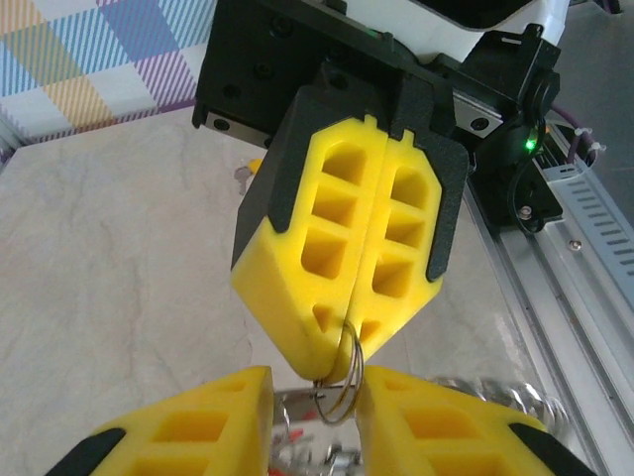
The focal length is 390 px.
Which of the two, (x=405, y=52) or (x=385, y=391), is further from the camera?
(x=405, y=52)

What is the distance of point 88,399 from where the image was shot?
0.370m

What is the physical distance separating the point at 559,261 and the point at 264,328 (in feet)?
1.124

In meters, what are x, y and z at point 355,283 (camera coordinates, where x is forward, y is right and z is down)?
(0.093, 0.010, 0.010)

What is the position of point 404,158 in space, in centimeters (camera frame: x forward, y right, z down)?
(10.1, 2.4, -2.1)

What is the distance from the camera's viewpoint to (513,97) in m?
0.319

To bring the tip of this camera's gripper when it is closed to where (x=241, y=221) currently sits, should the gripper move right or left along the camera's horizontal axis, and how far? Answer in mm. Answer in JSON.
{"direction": "left", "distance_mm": 23}

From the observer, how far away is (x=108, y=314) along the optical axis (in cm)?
42.7

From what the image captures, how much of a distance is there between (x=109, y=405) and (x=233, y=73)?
362mm

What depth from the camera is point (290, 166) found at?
3.54 inches

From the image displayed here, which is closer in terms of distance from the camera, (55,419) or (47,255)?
(55,419)

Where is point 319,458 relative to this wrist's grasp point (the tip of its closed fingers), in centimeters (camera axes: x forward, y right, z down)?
(20.2, 0.5, 13.2)

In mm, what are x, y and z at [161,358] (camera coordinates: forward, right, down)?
(380, -147, 117)

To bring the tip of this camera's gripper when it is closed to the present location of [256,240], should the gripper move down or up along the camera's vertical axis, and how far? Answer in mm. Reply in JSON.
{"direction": "up", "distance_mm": 35}

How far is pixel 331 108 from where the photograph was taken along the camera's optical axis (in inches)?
3.77

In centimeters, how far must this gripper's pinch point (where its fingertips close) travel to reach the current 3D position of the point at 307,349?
1.0

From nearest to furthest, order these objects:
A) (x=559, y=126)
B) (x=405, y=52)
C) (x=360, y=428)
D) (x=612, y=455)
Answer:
(x=360, y=428)
(x=405, y=52)
(x=612, y=455)
(x=559, y=126)

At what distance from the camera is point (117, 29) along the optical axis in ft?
1.999

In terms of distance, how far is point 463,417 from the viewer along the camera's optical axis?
0.220 feet

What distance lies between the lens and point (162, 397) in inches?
13.98

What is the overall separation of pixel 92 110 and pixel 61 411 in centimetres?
55.7

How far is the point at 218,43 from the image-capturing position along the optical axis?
10.6cm

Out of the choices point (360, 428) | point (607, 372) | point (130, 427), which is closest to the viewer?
point (130, 427)

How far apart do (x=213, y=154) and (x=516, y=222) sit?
405mm

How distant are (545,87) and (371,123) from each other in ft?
0.974

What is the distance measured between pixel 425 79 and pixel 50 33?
0.726m

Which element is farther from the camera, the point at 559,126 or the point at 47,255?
the point at 47,255
